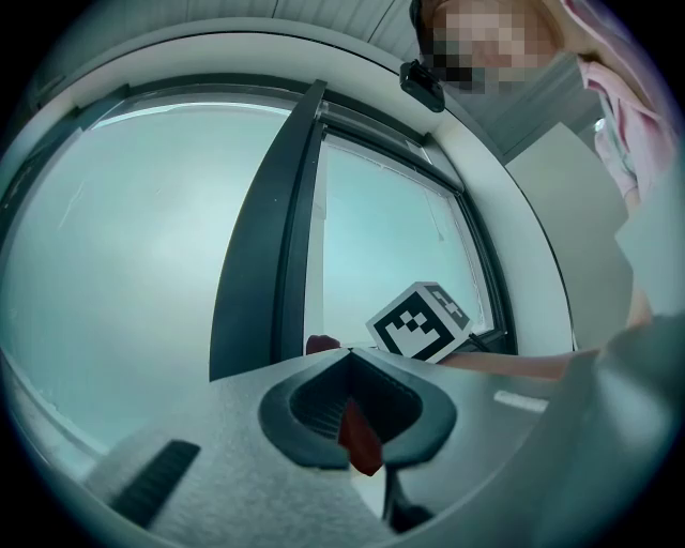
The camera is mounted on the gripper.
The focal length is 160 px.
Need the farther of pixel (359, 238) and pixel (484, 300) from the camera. Farther: pixel (484, 300)
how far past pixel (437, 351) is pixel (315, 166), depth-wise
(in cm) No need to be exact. About 25 centimeters further away.
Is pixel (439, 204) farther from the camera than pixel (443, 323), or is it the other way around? I think pixel (439, 204).
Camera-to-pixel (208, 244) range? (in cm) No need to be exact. 26 centimeters.
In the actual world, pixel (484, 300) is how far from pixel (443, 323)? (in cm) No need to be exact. I'd say 73 centimeters.
